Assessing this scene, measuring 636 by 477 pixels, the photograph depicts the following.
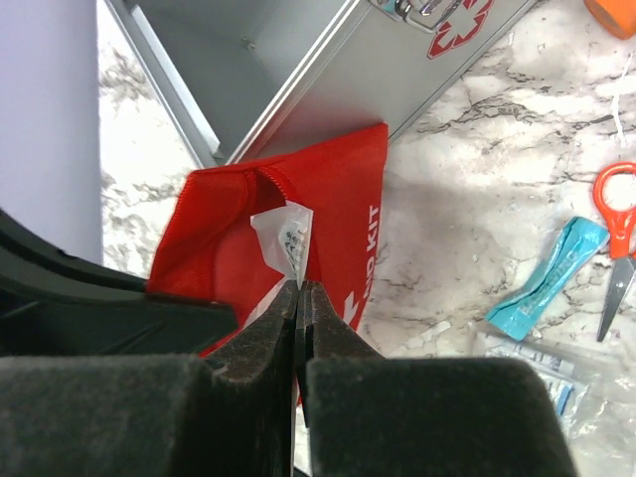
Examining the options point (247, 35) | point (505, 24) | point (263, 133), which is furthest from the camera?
point (247, 35)

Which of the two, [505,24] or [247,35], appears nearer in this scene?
[505,24]

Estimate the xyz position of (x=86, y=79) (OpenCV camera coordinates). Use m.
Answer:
(-0.301, -0.208, 0.499)

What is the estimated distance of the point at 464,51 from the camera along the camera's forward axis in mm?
206

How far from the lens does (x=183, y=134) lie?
0.200m

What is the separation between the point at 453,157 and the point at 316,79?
0.379 feet

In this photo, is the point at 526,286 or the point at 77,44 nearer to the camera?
the point at 526,286

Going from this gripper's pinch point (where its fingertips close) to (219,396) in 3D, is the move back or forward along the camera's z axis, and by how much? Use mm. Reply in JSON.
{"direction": "back", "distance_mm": 112}

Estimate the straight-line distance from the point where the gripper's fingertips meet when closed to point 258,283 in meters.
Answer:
0.039

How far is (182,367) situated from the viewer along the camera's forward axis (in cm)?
3.4

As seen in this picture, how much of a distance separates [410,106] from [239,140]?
10.2 centimetres

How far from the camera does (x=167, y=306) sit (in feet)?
0.562

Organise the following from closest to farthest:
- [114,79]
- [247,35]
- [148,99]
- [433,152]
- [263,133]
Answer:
[263,133]
[433,152]
[247,35]
[148,99]
[114,79]

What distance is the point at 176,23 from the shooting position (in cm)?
25.4

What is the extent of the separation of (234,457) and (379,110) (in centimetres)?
19.7

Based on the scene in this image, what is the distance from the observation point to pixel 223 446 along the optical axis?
0.128 ft

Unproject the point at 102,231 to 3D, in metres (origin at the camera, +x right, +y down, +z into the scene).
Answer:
(-0.290, -0.012, 0.519)

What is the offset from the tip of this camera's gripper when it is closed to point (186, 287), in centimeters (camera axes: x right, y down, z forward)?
(-5.5, 0.4, 3.1)

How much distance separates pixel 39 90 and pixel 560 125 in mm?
546

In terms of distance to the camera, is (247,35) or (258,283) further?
(247,35)

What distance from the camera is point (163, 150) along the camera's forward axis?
1.364 ft

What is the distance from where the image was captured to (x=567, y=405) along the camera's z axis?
20.7cm

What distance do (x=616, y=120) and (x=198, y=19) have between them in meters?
0.266

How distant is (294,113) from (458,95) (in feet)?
0.381

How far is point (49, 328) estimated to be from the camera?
5.98 inches

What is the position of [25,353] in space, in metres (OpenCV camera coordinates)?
(-0.112, 0.043, 0.147)

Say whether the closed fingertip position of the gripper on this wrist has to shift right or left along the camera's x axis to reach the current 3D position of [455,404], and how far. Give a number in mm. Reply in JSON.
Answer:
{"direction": "right", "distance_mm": 18}
